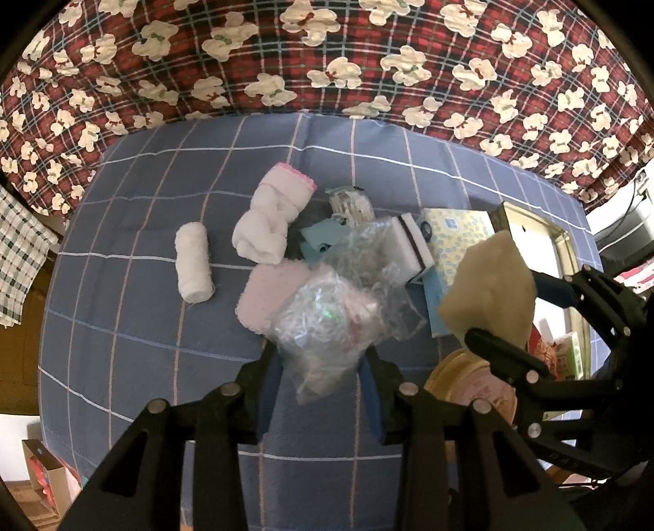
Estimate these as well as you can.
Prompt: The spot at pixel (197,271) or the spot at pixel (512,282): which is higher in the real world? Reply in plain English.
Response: The one that's higher is the spot at pixel (512,282).

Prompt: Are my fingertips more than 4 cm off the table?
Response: yes

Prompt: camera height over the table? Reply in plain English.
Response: The camera is 23.7 cm above the table.

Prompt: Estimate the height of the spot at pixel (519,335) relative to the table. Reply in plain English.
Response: Relative to the table, the height of the spot at pixel (519,335) is 13.4 cm.

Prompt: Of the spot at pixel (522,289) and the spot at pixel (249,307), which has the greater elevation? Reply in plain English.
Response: Of the spot at pixel (522,289) and the spot at pixel (249,307), the spot at pixel (522,289) is higher.

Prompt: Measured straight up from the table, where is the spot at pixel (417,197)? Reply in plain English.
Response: Relative to the table, the height of the spot at pixel (417,197) is 0.0 cm.

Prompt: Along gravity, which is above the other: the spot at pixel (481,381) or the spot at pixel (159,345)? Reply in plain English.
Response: Of the spot at pixel (481,381) and the spot at pixel (159,345), the spot at pixel (481,381) is higher.

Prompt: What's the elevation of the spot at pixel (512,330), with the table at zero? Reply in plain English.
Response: The spot at pixel (512,330) is 13.6 cm above the table.

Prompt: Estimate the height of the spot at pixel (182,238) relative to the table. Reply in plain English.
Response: The spot at pixel (182,238) is 2.5 cm above the table.

